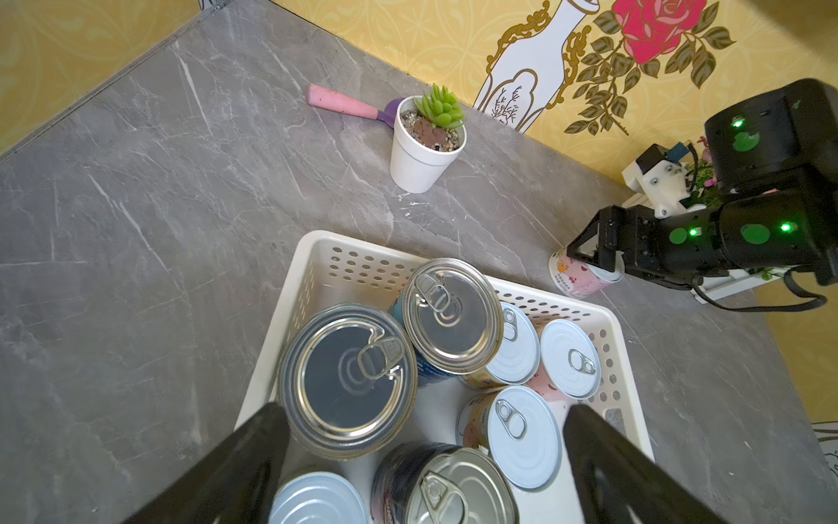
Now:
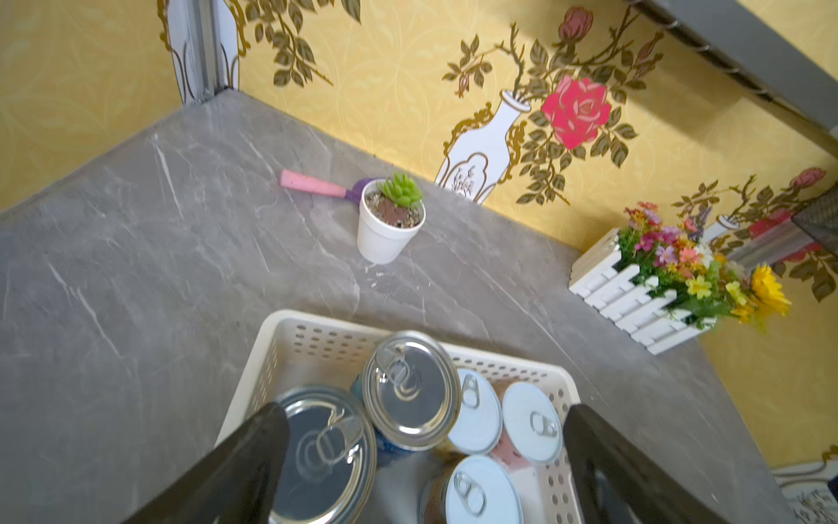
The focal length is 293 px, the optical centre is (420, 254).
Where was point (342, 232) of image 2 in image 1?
[375, 157]
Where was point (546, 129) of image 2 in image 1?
[615, 36]
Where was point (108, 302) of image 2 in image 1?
[150, 217]
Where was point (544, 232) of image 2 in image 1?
[593, 168]
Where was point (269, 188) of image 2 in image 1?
[297, 106]
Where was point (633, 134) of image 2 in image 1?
[727, 41]
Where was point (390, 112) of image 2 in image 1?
[428, 16]
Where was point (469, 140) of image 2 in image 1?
[518, 53]
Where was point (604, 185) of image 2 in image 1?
[675, 111]
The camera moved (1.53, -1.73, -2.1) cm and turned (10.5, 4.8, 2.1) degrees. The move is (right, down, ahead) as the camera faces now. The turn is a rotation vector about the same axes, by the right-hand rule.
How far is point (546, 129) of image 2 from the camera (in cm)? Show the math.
In image 1: (615, 36)
Lens distortion: small, but non-square pixels can throw off triangulation
Estimated depth ≈ 56.3 cm
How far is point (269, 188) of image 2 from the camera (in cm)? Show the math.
In image 1: (297, 106)
Lens distortion: small, but non-square pixels can throw off triangulation
Estimated depth ≈ 44.6 cm
